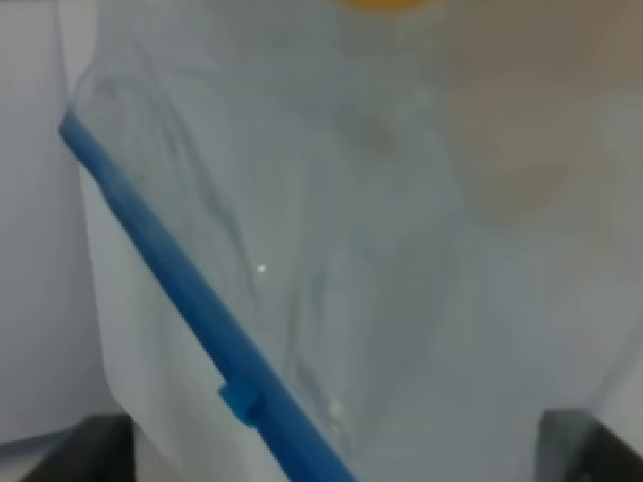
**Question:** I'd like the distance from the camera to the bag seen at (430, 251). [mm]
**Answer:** Approximately 283 millimetres.

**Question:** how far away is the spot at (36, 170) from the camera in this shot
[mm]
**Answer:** Approximately 747 millimetres.

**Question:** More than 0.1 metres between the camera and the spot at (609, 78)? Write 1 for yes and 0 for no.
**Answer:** 1

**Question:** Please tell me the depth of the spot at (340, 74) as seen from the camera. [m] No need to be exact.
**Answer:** Approximately 0.31 metres.

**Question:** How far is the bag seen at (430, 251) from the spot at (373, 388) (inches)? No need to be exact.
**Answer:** Approximately 3 inches.

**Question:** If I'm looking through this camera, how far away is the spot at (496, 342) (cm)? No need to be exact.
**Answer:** Approximately 26 centimetres.

